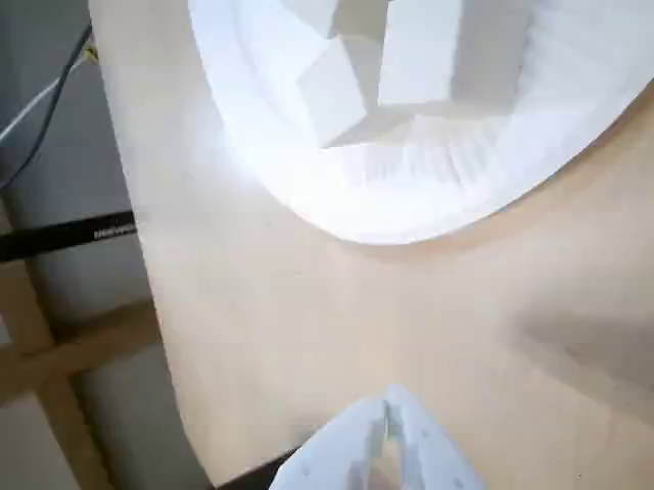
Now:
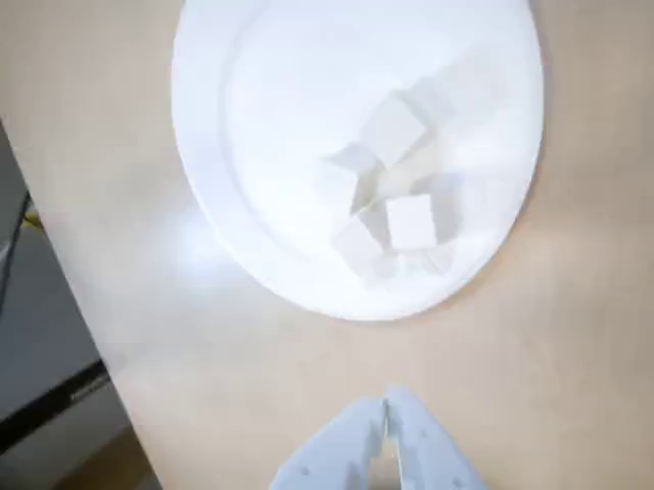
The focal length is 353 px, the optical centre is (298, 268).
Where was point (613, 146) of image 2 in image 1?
out of view
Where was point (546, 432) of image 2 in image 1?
out of view
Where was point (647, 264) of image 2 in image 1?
out of view
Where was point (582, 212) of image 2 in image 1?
out of view
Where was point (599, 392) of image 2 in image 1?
out of view
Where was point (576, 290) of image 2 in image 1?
out of view
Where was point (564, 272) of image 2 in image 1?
out of view
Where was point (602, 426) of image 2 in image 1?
out of view
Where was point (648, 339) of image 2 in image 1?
out of view
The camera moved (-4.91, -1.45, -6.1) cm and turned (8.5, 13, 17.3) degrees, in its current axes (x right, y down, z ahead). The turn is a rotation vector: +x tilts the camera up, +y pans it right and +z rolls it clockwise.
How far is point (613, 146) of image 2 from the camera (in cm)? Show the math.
Same point in image 1: out of view, so can't triangulate
Estimated depth ≈ 14.3 cm
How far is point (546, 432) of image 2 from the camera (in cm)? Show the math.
Same point in image 1: out of view, so can't triangulate
Estimated depth ≈ 19.5 cm
